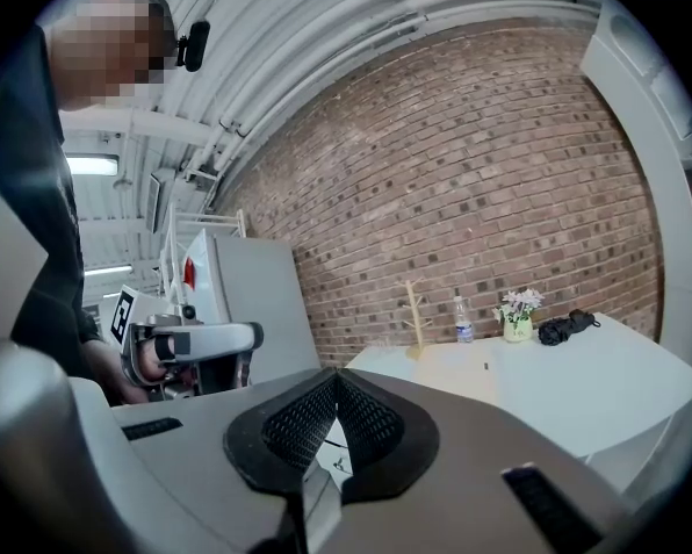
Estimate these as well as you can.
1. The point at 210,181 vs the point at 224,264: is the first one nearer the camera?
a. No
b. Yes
a.
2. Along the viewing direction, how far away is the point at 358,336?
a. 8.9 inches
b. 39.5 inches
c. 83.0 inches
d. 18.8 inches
b.
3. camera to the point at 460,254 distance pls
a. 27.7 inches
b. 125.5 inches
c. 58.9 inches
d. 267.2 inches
a.
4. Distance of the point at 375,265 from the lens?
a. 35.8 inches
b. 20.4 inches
a.
